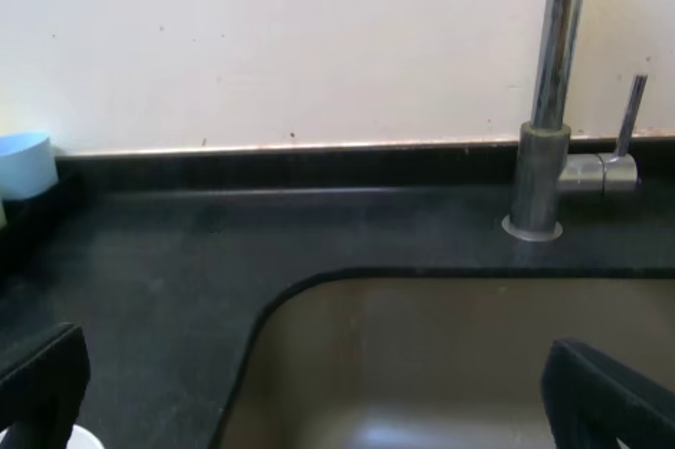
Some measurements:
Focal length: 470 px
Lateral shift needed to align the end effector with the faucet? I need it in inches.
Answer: Right 6.9 in.
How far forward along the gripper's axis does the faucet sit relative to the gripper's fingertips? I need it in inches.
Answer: 10.3 in.
